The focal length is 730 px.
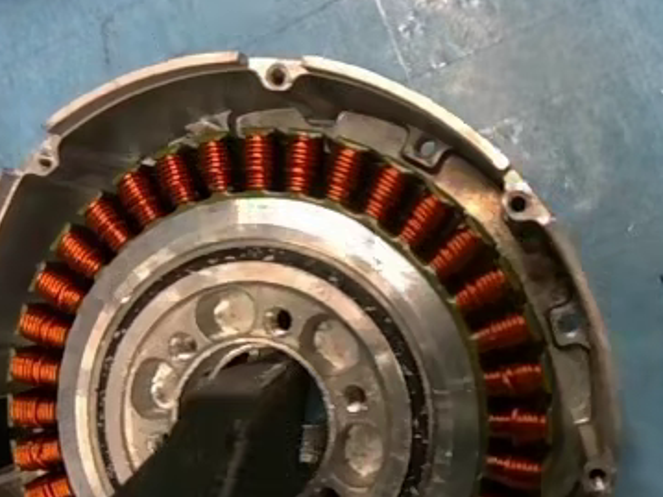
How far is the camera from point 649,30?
0.11m

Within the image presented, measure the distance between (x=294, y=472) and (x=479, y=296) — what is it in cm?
3.6

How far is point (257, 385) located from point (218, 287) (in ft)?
0.06

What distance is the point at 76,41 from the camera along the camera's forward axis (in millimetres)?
140

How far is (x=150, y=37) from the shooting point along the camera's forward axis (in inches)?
5.34

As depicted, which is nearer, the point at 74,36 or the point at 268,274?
the point at 268,274

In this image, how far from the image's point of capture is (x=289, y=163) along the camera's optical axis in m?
0.11

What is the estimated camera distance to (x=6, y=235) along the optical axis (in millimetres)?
109

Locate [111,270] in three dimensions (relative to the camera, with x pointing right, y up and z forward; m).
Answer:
(-0.032, -0.004, 0.112)

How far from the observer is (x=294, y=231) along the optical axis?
0.346 feet

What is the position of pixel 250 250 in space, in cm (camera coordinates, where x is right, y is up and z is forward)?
(-1.1, 0.0, 10.7)

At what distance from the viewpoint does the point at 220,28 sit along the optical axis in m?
0.13

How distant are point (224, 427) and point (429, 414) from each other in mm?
29

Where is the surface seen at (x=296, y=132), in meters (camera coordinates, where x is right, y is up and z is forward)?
(-0.005, 0.017, 0.110)

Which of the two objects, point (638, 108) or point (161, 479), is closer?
point (161, 479)

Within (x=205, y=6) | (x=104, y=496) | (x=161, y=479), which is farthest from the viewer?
(x=205, y=6)

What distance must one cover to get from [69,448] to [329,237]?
4.7cm

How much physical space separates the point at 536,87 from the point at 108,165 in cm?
6.7

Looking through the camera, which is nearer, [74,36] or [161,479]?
[161,479]

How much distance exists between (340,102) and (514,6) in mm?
33

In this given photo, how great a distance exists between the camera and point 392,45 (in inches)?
4.82

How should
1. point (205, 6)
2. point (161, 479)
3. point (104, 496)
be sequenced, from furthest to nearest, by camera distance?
point (205, 6) → point (104, 496) → point (161, 479)

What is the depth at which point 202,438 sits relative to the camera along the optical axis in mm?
85
